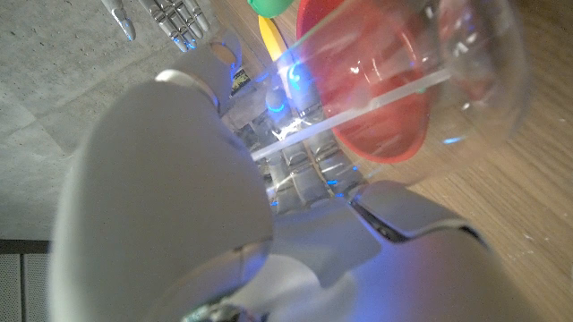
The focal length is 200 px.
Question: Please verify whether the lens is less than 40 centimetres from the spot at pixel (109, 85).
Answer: nope

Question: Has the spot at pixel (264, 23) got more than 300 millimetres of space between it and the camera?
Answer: yep

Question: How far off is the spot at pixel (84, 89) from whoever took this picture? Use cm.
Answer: 80.0

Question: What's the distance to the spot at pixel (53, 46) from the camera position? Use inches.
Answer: 26.3

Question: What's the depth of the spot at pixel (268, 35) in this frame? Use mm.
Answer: 376

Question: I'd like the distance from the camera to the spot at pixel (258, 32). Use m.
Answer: 0.504

